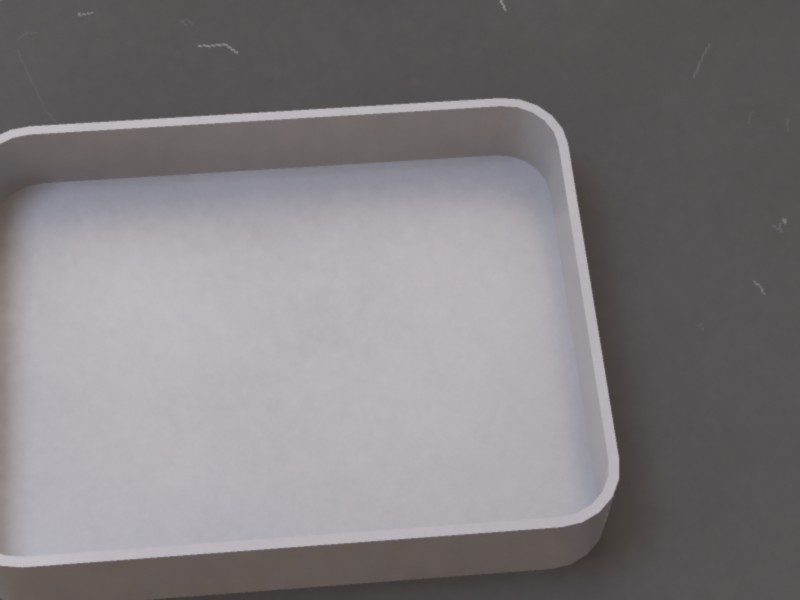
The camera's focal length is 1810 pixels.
Relative to the camera, the tray @ (x=295, y=352) sits at a depth of 0.402 m.
As far as I can tell, the surface at (x=109, y=169) is 0.420 m from the camera.
Relative to the camera, the surface at (x=467, y=365) sits at a depth of 0.402 m.
In the real scene, the surface at (x=612, y=101) and the tray @ (x=295, y=352) are separated by 0.104 m, point to point.
The camera sees the surface at (x=488, y=139) at a depth of 0.424 m.
The surface at (x=612, y=101) has a depth from the camera of 0.442 m.
Along the camera's viewing axis, the surface at (x=291, y=491) is 0.386 m out.
